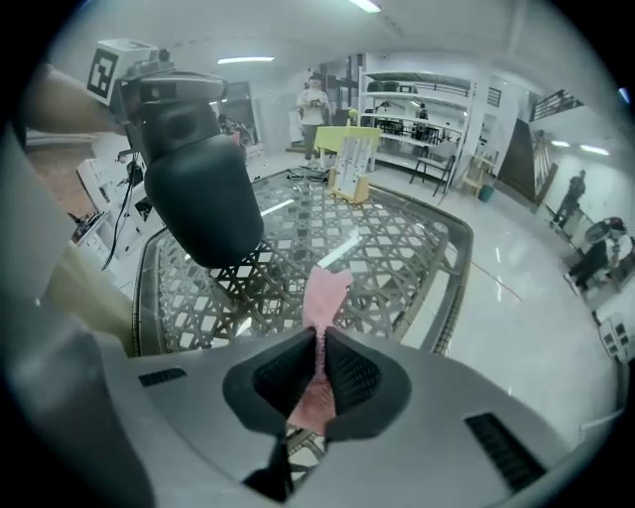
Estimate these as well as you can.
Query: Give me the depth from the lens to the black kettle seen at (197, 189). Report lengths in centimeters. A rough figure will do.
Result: 13 cm
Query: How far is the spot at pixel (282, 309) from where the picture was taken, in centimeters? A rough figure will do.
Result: 18 cm
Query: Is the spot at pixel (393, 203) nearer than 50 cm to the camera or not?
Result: yes
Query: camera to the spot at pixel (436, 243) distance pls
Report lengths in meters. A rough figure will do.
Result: 0.24 m
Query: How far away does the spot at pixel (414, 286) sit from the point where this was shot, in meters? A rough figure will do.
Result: 0.19 m
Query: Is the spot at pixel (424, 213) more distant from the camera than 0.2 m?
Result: yes
